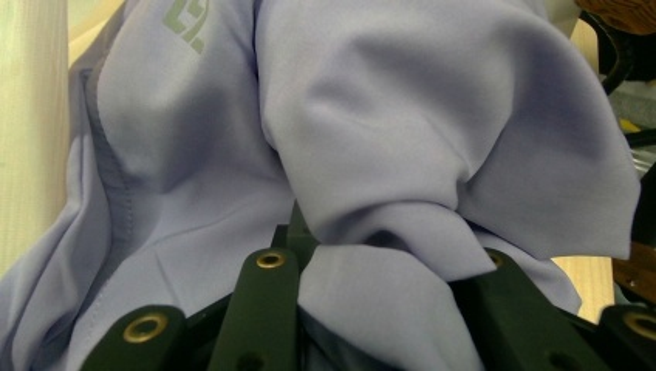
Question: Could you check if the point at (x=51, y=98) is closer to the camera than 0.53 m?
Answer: Yep.

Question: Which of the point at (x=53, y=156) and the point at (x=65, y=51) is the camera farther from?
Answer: The point at (x=65, y=51).

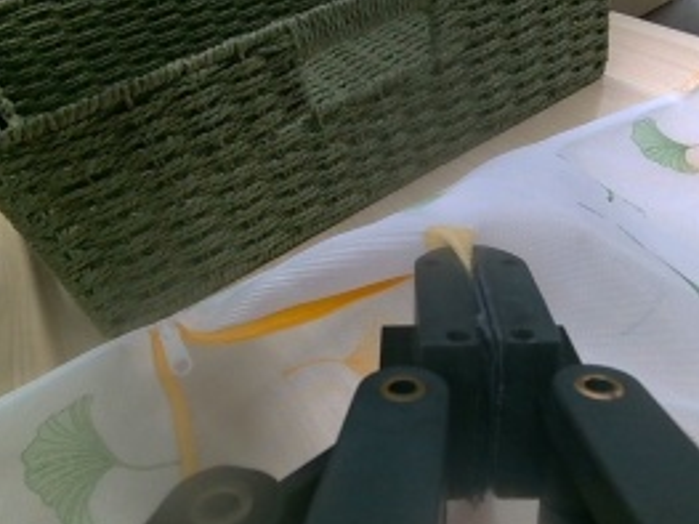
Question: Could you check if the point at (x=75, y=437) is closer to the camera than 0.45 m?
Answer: Yep.

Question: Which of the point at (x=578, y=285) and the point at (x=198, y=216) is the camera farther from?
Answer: The point at (x=198, y=216).

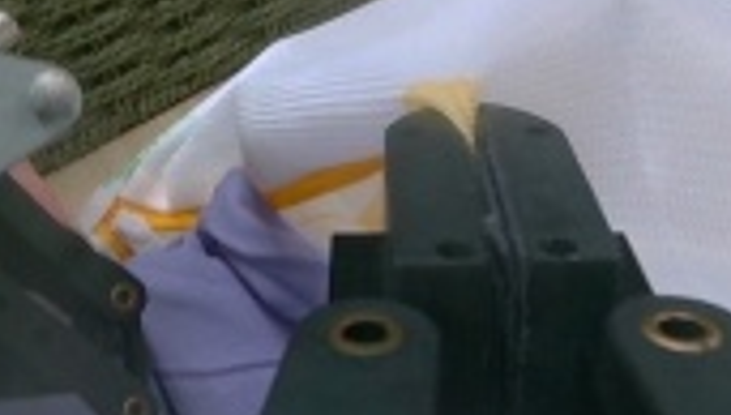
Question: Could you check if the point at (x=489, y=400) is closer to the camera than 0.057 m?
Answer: Nope.

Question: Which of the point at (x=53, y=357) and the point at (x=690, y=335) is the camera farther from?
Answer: The point at (x=53, y=357).

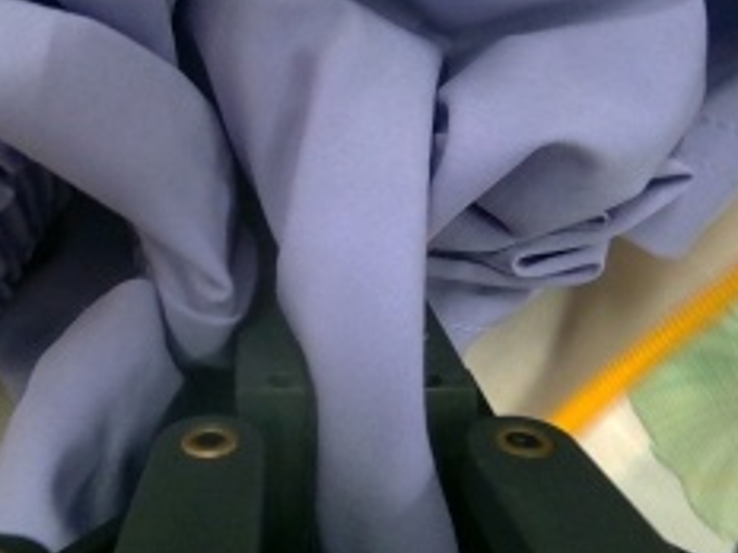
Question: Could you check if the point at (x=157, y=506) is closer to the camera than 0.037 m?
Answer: Nope.

